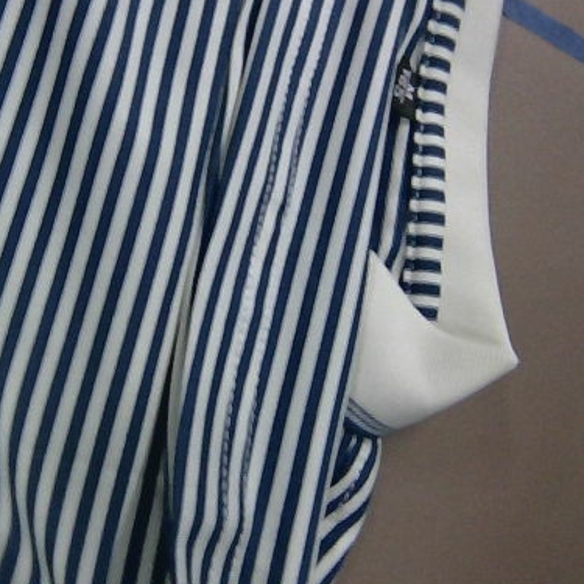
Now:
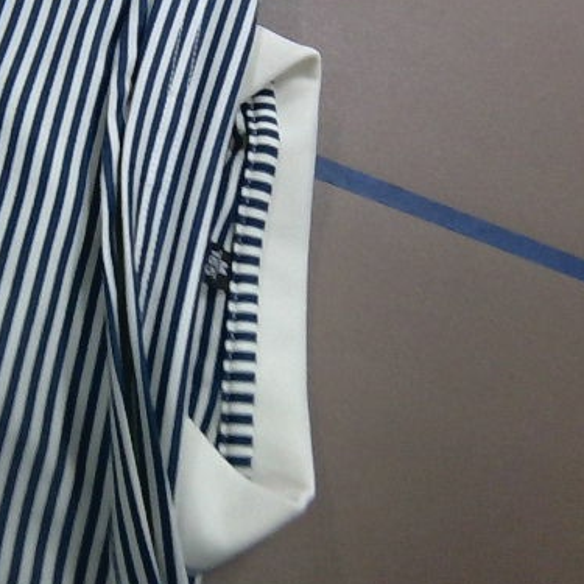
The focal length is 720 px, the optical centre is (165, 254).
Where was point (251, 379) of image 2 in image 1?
[439, 220]
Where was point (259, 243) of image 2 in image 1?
[447, 67]
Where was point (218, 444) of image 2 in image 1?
[403, 289]
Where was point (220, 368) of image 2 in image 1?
[405, 207]
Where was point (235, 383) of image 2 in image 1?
[423, 225]
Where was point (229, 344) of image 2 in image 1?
[416, 181]
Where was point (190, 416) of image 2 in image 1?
[374, 250]
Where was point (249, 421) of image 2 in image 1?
[437, 268]
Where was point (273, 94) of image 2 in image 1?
out of view
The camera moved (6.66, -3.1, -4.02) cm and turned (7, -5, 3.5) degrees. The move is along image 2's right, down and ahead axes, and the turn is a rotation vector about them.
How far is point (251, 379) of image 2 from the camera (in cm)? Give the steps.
Same point in image 1: (439, 220)
Lens distortion: small
Without the rotation = (439, 220) rotated by (-7, 5, -3.5) degrees = (514, 289)
Disparity in x = 514 - 251 = 263 px
Pixels from centre = 514 - 165 = 349 px
Depth = (focal length * move right - pixels from centre * move ahead) / disparity = (720 * 6.66 - 349 * (-4.02)) / 263 = (4795.2 - (-1402.98)) / 263 = 6198.18 / 263 = 23.6 cm
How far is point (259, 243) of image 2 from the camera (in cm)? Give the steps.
Same point in image 1: (447, 67)
Lens distortion: small
Without the rotation = (447, 67) rotated by (-7, 5, -3.5) degrees = (504, 134)
Disparity in x = 504 - 259 = 245 px
Pixels from centre = 504 - 165 = 339 px
Depth = (focal length * move right - pixels from centre * move ahead) / disparity = (720 * 6.66 - 339 * (-4.02)) / 245 = (4795.2 - (-1362.78)) / 245 = 6157.98 / 245 = 25.1 cm
